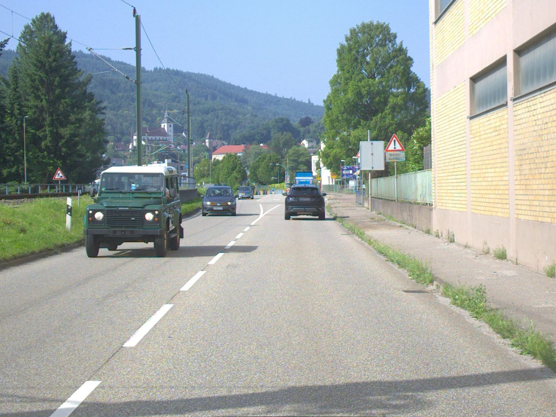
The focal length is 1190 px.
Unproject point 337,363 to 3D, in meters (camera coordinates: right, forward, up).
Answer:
(0.52, 10.40, -1.35)

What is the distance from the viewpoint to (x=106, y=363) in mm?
10265

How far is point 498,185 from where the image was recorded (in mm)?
23946

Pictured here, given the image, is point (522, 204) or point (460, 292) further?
point (522, 204)

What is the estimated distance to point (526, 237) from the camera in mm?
20886

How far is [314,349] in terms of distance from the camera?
11.2m

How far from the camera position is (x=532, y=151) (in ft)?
66.0

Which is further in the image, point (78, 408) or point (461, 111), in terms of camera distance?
point (461, 111)

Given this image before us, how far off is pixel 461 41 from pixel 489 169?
17.4 ft

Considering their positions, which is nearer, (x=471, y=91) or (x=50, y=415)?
(x=50, y=415)

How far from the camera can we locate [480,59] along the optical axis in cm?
2617

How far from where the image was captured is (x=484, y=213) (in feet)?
84.4

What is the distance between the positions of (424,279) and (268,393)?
35.4ft

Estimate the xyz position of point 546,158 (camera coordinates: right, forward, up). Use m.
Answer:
(4.29, 18.94, 0.79)

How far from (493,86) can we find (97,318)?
1365cm

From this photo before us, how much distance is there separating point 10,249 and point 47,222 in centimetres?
753

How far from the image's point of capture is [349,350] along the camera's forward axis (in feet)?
36.0

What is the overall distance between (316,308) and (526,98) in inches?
297

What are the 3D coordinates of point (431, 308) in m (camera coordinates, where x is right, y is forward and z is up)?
(1.92, 14.92, -1.25)

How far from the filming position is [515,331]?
11.7 meters

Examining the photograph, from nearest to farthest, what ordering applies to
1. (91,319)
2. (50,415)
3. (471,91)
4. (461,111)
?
1. (50,415)
2. (91,319)
3. (471,91)
4. (461,111)

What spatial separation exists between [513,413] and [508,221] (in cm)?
1500

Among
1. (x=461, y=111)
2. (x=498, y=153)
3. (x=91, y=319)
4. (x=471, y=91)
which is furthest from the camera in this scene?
(x=461, y=111)
